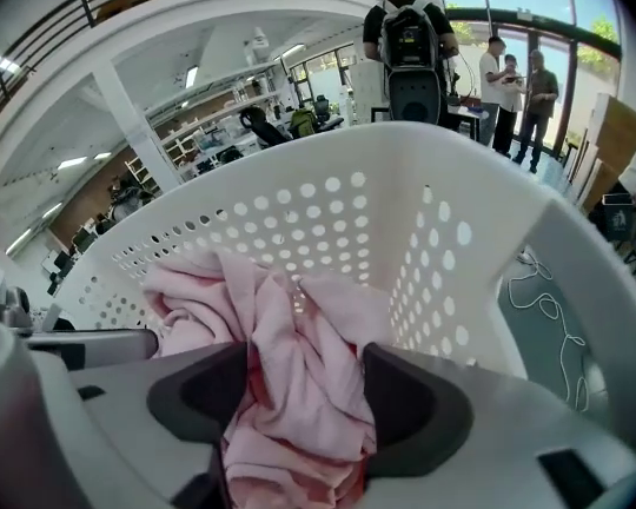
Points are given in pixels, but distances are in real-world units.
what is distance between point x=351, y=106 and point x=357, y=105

Around 56cm, point to point.

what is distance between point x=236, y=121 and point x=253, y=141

Around 54cm, point to point.

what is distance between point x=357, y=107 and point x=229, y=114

Around 407cm, point to point.

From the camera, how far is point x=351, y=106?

Estimated at 467cm.

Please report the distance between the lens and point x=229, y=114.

Somewhere near 189cm.

